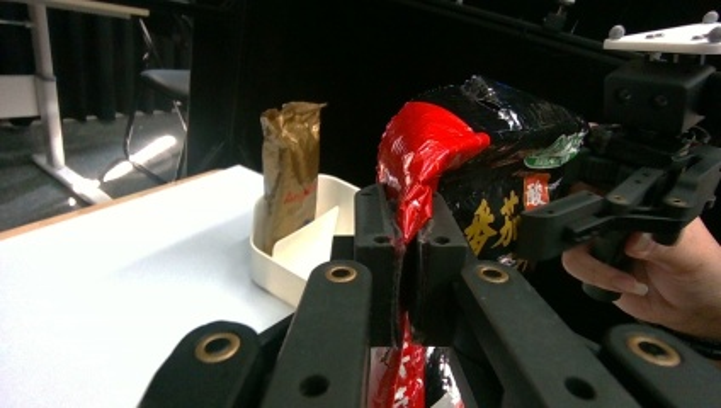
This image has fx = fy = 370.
Check if pixel [509, 53] is closer to camera than the tray at [306, 243]. (yes/no)

No

In this picture, how far from the camera is pixel [191, 259]?

40.1 centimetres

Which one is closer up, pixel [131, 162] or pixel [334, 75]?

Pixel [334, 75]

What's nearer the camera in this picture, pixel [300, 87] or pixel [419, 266]?

Pixel [419, 266]

